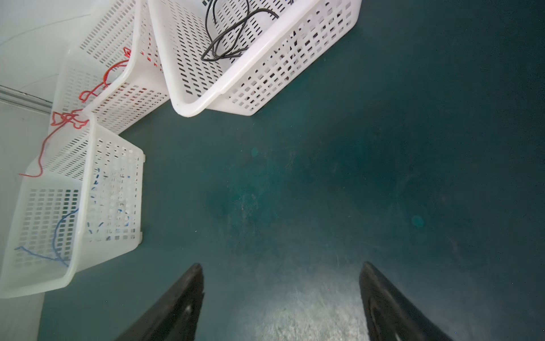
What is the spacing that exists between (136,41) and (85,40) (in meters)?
0.331

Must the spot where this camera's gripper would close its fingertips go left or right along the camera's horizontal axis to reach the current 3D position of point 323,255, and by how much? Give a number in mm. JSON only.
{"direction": "right", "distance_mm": 46}

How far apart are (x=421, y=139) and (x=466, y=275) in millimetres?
115

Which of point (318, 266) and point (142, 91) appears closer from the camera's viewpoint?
point (318, 266)

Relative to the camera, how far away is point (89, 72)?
519 millimetres

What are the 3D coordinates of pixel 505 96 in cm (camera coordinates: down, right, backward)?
(-5.6, 19.5, -16.7)

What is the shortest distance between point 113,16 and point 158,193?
1.332ft

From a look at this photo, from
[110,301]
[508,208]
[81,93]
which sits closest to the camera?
[508,208]

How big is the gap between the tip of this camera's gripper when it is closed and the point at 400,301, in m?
0.051

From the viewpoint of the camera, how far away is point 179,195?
344 millimetres

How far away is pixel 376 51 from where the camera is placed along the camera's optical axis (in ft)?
0.747

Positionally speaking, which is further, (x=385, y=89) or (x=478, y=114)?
(x=385, y=89)

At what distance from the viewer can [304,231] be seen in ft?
0.745

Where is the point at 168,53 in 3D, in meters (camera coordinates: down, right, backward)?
(-0.137, -0.150, -0.251)

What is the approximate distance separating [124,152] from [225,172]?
0.757 feet

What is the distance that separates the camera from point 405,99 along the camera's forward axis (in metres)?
0.204

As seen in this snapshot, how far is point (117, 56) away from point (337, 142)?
63.9cm

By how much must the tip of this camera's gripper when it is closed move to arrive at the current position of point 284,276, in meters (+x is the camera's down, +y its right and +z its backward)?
(0.075, 0.004, -0.134)

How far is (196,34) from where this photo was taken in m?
0.336

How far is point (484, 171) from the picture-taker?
164mm

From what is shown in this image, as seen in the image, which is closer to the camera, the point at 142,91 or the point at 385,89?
the point at 385,89

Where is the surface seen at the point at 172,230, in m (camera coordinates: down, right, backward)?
(0.108, -0.192, -0.335)

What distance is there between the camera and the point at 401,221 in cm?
18.5

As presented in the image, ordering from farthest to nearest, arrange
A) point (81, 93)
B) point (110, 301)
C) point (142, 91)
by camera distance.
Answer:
point (81, 93)
point (110, 301)
point (142, 91)

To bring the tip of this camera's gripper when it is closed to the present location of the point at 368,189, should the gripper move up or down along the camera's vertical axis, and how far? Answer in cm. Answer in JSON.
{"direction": "up", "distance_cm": 2.6}

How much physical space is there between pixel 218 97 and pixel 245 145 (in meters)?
0.094

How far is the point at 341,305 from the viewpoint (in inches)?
7.68
